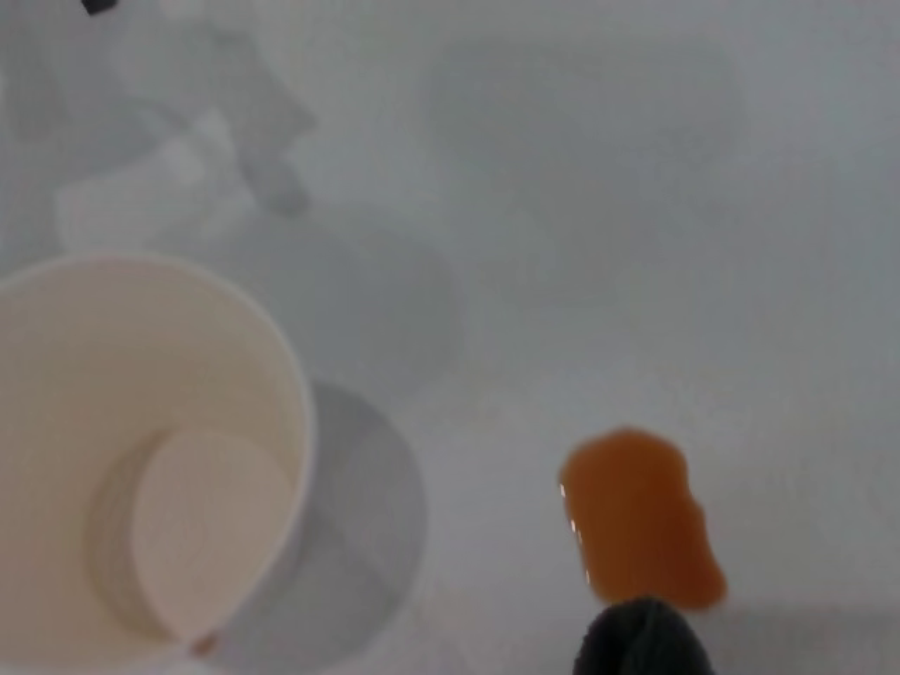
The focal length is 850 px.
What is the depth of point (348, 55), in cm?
29.9
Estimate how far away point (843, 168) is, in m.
0.301
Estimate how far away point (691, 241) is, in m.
0.284
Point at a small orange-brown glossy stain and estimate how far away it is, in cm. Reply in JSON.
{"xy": [639, 523], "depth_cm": 24.6}
